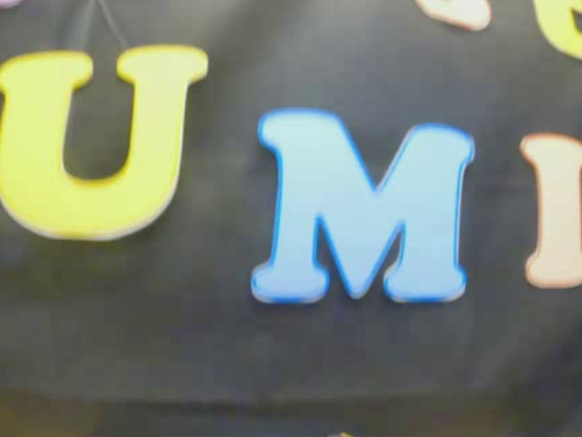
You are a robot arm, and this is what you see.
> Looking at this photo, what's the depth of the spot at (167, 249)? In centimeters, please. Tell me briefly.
Along the camera's viewing axis, the spot at (167, 249) is 52.7 centimeters out.
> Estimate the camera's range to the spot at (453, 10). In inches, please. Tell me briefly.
The camera is separated from the spot at (453, 10) by 22.5 inches.
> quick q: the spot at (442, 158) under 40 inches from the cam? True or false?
true
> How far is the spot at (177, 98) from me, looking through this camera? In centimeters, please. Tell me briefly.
The spot at (177, 98) appears at a camera distance of 51.8 centimeters.
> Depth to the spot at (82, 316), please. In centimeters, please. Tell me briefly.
The estimated depth of the spot at (82, 316) from the camera is 51.8 centimeters.
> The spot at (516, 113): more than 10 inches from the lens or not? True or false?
true
